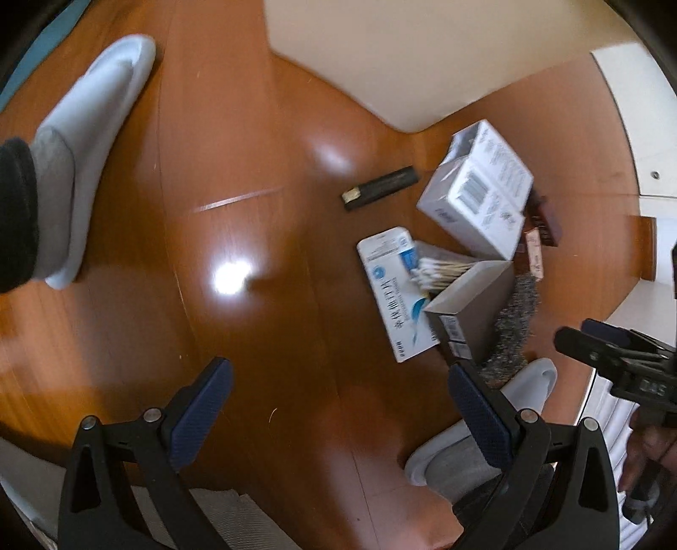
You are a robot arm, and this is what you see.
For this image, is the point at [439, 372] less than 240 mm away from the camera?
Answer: no
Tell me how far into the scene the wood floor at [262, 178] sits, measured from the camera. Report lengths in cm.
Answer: ~26.4 cm
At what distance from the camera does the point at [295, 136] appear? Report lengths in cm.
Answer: ~26.2 cm
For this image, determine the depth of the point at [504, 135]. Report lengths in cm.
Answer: ~31.7 cm
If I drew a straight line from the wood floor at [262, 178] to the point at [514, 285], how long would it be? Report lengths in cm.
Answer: ~29.6 cm
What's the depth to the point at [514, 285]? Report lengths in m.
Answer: ~0.235 m
